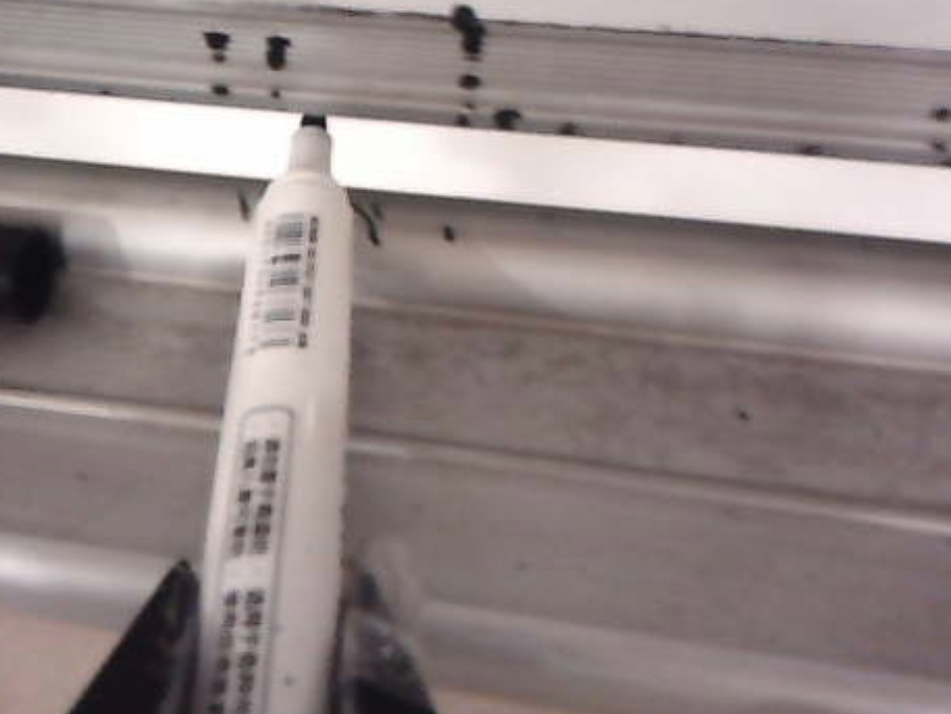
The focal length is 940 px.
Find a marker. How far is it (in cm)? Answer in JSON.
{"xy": [275, 517], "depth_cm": 9.8}
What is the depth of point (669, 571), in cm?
12.2
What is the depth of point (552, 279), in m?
0.153
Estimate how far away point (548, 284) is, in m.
0.153
